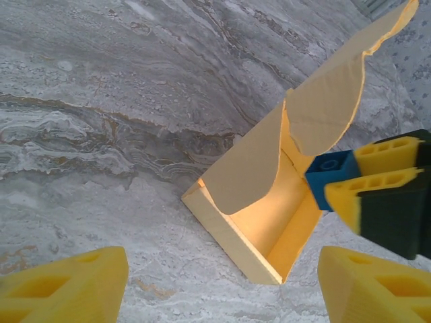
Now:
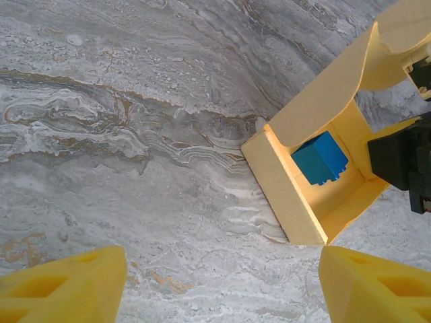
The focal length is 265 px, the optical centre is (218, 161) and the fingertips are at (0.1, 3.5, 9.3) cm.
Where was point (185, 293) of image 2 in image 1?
[168, 299]
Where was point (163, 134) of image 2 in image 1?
[148, 152]
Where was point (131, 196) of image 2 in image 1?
[118, 210]
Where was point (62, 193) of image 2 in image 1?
[53, 208]
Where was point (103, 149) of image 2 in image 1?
[91, 166]
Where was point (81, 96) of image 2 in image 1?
[71, 118]
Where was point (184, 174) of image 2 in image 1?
[166, 189]
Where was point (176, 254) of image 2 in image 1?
[159, 263]
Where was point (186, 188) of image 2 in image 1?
[168, 201]
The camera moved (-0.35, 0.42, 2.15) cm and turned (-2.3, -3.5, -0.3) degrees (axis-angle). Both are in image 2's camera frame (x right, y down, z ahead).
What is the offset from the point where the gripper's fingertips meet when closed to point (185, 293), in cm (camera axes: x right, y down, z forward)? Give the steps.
In image 1: (168, 299)
Lens distortion: small
Without the rotation = (168, 299) rotated by (2.3, 3.5, 0.3) degrees = (185, 284)
Disparity in y = 284 − 293 = -9 px, too small to triangulate
Estimated depth ≈ 18.5 cm
Right of the camera = (x − centre x) × depth ÷ focal length = (185 − 218) × 18.5 ÷ 265 = -2.3 cm
Down from the camera = (y − centre y) × depth ÷ focal length = (293 − 161) × 18.5 ÷ 265 = 9.2 cm
From the fingertips = (right, down, depth) − fingertips = (-2.3, 9.2, 18.5) − (0.1, 3.5, 9.3) = (-2.4, 5.7, 9.2) cm
Between the fingers? no
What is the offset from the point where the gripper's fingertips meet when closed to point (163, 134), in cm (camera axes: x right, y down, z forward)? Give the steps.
In image 1: (148, 152)
Lens distortion: small
Without the rotation = (148, 152) rotated by (2.3, 3.5, 0.3) degrees = (165, 141)
Disparity in y = 141 − 134 = 7 px, too small to triangulate
Estimated depth ≈ 21.5 cm
Right of the camera = (x − centre x) × depth ÷ focal length = (163 − 218) × 21.5 ÷ 265 = -4.5 cm
Down from the camera = (y − centre y) × depth ÷ focal length = (134 − 161) × 21.5 ÷ 265 = -2.2 cm
From the fingertips = (right, down, depth) − fingertips = (-4.5, -2.2, 21.5) − (0.1, 3.5, 9.3) = (-4.6, -5.7, 12.2) cm
Between the fingers? no
